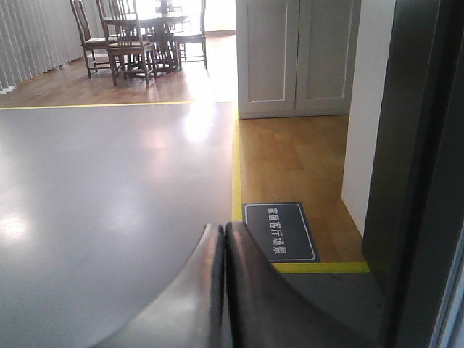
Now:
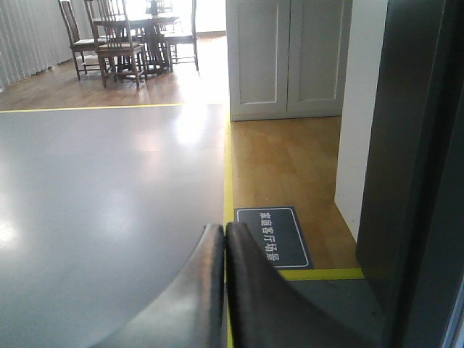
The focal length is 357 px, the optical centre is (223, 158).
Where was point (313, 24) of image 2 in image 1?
[322, 23]
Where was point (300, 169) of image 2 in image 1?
[307, 166]
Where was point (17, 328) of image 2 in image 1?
[33, 314]
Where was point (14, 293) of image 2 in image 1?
[29, 281]
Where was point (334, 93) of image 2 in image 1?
[342, 92]
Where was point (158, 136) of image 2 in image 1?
[167, 133]
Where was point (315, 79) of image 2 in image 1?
[323, 78]
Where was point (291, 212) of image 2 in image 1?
[298, 208]
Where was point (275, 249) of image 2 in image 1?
[282, 242]
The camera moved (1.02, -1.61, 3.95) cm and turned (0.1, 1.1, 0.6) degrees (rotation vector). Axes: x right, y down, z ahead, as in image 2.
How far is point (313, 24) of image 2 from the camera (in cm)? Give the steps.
Match in image 1: (322, 23)
Lens distortion: small
With the camera's turn undone = (322, 23) rotated by (-0.1, -1.1, -0.6) degrees = (313, 23)
Parallax in y = 23 - 24 = -1 px, too small to triangulate
Depth by eye ≈ 265.9 cm
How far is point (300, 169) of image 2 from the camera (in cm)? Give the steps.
Match in image 1: (307, 166)
Lens distortion: small
With the camera's turn undone = (307, 166) rotated by (-0.1, -1.1, -0.6) degrees = (300, 166)
Parallax in y = 166 - 169 = -3 px, too small to triangulate
Depth by eye ≈ 212.4 cm
